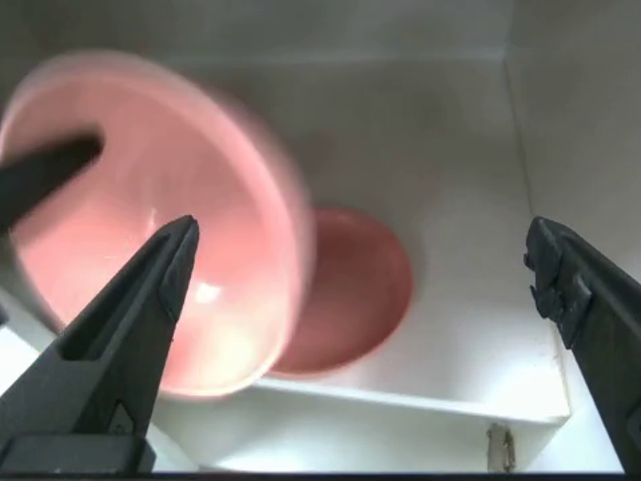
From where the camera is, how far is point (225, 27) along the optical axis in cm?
62.5

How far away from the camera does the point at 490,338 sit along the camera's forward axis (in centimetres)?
30.5

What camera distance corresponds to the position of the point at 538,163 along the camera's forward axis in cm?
37.6

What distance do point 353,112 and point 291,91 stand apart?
9.5cm

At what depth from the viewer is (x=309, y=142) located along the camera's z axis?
47.9 centimetres

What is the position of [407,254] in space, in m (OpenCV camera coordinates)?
(0.073, 0.012, 0.362)

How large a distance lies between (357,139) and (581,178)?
0.792 ft

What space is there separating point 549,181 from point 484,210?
2.28 inches

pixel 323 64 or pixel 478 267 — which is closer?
pixel 478 267

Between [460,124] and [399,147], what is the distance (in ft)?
0.234

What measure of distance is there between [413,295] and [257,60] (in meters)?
0.433

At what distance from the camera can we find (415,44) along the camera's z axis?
56.1 cm

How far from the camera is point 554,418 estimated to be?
27.0 centimetres

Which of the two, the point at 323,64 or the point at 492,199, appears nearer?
the point at 492,199

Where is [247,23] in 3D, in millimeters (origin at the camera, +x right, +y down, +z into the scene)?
(-103, -308, 617)

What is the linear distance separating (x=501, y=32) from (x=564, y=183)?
0.314m

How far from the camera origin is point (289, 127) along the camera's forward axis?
50.2 centimetres

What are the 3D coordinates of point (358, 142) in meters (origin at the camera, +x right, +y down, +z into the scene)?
(0.041, -0.105, 0.466)

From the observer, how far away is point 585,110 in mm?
279

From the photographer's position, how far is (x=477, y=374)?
0.957ft

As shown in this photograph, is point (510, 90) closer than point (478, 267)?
No
